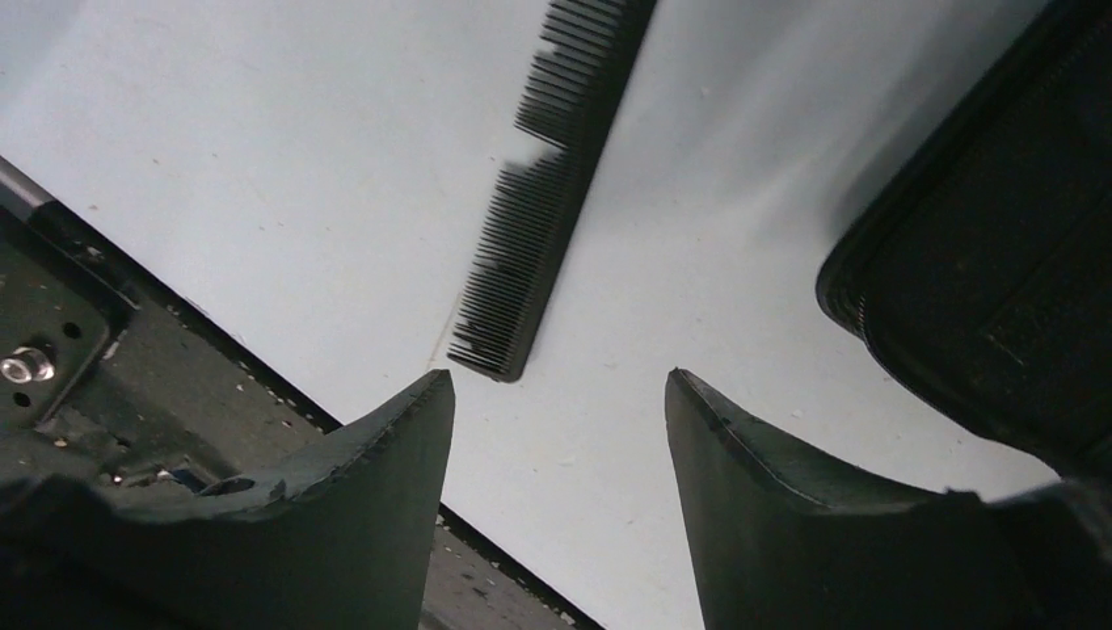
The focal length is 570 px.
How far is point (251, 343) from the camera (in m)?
0.203
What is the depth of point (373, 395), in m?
0.209
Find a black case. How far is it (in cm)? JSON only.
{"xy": [967, 274], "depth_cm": 17.0}
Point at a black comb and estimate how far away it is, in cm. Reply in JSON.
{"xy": [592, 32], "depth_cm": 15.9}
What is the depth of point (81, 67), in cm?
16.9
